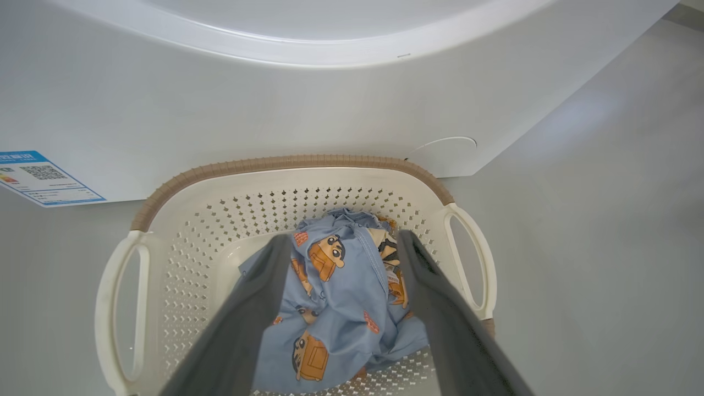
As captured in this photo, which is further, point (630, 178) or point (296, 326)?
point (630, 178)

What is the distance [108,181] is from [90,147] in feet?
0.215

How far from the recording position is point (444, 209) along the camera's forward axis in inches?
10.47

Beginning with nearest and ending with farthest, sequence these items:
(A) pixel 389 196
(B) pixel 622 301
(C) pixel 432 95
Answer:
(C) pixel 432 95 → (A) pixel 389 196 → (B) pixel 622 301

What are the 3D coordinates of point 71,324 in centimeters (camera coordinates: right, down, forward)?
(-28.3, 13.3, 26.1)

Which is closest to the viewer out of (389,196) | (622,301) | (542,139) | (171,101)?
(171,101)

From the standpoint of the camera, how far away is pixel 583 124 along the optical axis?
59.7cm

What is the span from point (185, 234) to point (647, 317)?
681 mm

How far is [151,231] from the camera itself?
7.94 inches

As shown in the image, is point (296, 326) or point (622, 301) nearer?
point (296, 326)

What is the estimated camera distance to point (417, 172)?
0.886 ft

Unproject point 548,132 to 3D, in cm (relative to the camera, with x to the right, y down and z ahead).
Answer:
(40.9, -12.6, 55.2)

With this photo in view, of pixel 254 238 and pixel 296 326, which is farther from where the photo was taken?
pixel 254 238

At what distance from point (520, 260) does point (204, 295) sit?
0.427m

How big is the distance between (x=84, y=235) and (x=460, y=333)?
0.400 m

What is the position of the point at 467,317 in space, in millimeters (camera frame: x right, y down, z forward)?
(29, 30, 66)

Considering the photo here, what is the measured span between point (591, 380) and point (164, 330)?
0.520 meters

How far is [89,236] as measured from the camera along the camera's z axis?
11.65 inches

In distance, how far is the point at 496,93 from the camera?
9.50 inches

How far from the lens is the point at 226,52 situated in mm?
163

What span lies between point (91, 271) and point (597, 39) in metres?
0.519

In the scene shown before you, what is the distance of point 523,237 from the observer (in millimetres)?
425

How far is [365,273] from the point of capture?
0.254 m
